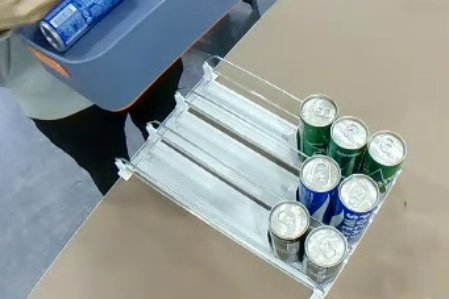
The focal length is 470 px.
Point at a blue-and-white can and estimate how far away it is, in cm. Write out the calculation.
Position in the image: (357, 202)
Edge pixels: (337, 198), (371, 215)
Apparent span = √((371 - 337)² + (215 - 198)²) = 38 px
Actual span ≈ 4.7 cm
Distance from the camera = focal length × actual span / apparent span = 470 × 4.7 / 38 = 58.1 cm
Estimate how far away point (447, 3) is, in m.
0.926
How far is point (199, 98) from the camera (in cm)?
79.9
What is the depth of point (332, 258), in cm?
56.3
